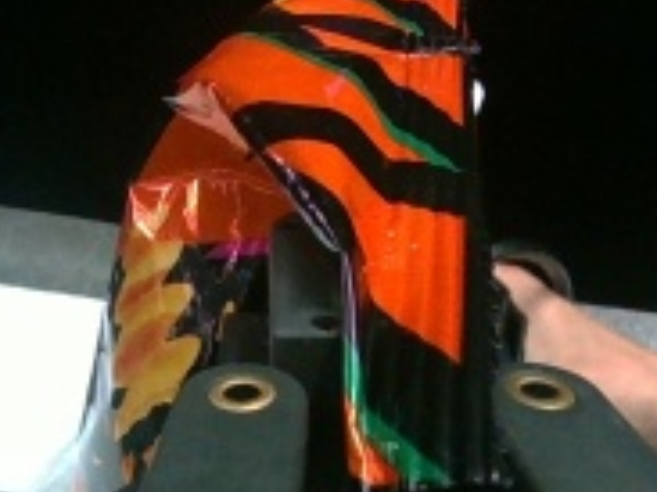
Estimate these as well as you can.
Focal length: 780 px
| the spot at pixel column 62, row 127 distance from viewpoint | 1317 millimetres |
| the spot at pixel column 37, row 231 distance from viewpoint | 1512 millimetres |
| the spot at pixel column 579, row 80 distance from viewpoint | 1125 millimetres |
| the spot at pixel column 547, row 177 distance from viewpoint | 1220 millimetres |
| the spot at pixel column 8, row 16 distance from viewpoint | 1210 millimetres |
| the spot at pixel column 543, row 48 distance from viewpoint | 1106 millimetres |
